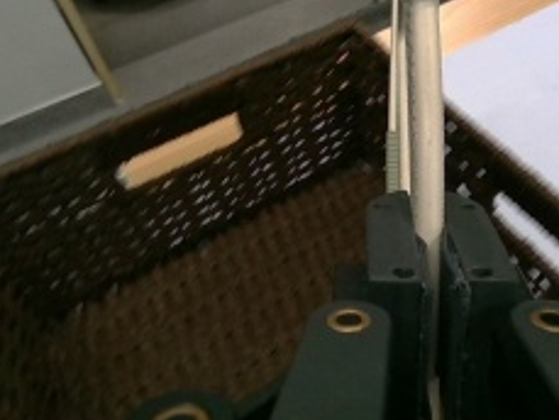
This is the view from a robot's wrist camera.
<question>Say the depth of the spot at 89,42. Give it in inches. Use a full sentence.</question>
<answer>The camera sees the spot at 89,42 at a depth of 54.6 in.</answer>
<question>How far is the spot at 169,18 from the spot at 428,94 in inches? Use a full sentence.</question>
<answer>In the real scene, the spot at 169,18 and the spot at 428,94 are separated by 70.4 in, point to point.</answer>
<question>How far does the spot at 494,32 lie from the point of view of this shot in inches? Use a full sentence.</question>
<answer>The distance between the lens and the spot at 494,32 is 19.6 in.</answer>
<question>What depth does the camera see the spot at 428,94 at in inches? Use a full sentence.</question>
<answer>The camera is separated from the spot at 428,94 by 3.3 in.</answer>
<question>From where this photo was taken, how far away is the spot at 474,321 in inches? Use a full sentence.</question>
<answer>Judging by eye, the spot at 474,321 is 2.9 in from the camera.</answer>
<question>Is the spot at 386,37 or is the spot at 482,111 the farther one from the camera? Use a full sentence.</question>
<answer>Measured from the camera, the farther of the spot at 386,37 and the spot at 482,111 is the spot at 386,37.</answer>
